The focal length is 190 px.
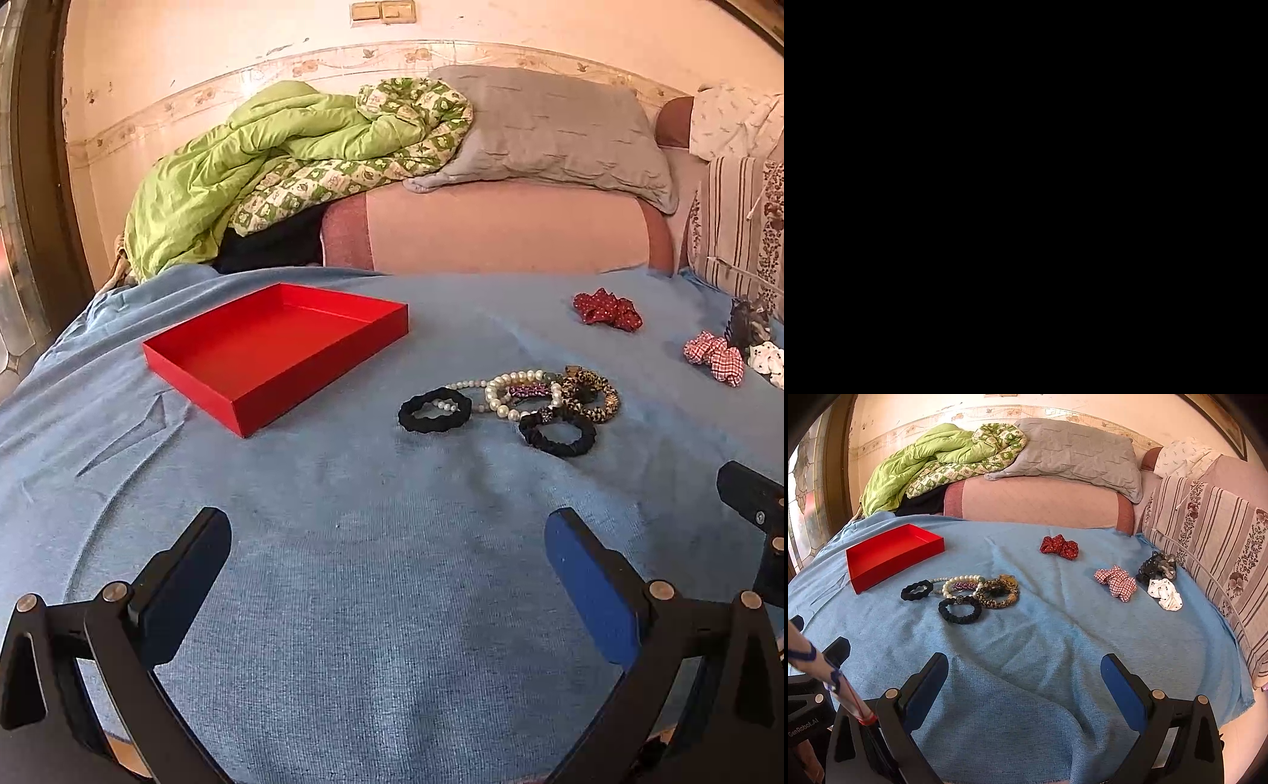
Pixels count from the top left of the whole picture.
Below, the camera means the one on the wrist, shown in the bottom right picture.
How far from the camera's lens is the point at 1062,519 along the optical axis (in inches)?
25.52

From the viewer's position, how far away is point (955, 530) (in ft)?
1.71

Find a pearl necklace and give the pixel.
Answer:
(960, 580)

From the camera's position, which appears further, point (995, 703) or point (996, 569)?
point (996, 569)

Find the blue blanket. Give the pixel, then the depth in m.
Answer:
(1028, 633), 0.228 m

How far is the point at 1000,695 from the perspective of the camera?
15.3cm

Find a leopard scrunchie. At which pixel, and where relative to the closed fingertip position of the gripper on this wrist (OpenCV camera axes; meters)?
(998,593), offset (-0.041, -0.049, 0.156)

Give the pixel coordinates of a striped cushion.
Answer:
[1207,549]

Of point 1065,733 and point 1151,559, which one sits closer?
point 1065,733

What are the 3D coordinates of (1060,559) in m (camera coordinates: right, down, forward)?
(0.083, -0.096, 0.406)

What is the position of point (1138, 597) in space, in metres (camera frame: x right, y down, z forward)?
(0.220, -0.006, 0.309)

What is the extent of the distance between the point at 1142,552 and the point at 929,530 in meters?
0.70

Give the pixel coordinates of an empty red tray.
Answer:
(865, 580)

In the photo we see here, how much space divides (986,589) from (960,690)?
0.16m

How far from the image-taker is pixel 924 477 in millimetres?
568

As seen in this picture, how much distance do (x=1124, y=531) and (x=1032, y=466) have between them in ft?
1.51

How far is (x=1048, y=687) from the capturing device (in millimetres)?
171

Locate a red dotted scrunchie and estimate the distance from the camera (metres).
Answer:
(1060, 546), 0.395 metres

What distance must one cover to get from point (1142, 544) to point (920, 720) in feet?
2.43

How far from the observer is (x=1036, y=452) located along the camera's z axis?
0.53m

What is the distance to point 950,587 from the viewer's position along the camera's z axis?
28.6 cm

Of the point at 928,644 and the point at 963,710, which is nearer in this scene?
the point at 963,710

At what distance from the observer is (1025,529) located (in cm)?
54.9
